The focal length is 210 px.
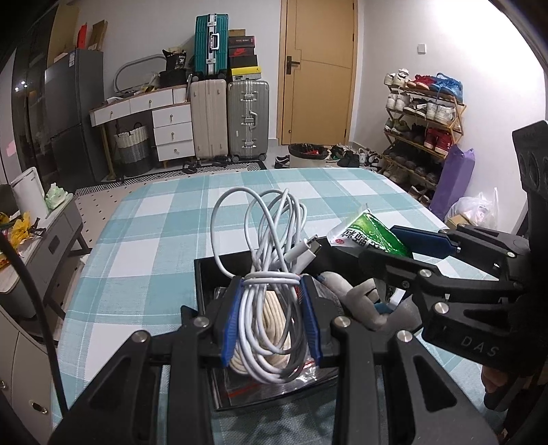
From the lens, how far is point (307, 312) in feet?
0.30

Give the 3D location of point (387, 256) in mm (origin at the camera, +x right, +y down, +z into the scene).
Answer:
(70, 18, 113)

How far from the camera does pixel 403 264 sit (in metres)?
0.10

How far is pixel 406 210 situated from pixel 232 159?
1632mm

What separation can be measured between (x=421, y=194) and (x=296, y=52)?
186.0 centimetres

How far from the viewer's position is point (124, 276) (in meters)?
0.23

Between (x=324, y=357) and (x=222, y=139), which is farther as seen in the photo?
(x=222, y=139)

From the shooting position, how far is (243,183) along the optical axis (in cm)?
45.3

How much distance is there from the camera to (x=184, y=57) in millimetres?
1193

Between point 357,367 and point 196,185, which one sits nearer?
point 357,367

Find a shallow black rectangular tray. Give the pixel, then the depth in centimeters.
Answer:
(206, 274), 16.7 centimeters

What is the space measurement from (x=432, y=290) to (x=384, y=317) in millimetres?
76

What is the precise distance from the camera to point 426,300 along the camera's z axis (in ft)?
0.25

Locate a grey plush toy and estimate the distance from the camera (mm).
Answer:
(363, 298), 169 mm

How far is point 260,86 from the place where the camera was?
1433 millimetres

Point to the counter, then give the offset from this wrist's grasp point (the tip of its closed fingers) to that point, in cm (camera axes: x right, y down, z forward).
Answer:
[154,240], offset (-18.3, -1.6, 15.9)

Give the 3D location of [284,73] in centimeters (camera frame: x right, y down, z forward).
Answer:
(12.6, -162.9, 178.4)

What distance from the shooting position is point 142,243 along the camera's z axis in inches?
11.07

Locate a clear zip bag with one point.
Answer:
[267, 387]

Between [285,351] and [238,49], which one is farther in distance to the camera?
[238,49]

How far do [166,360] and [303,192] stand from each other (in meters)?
0.40

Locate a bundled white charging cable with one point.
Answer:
[271,274]
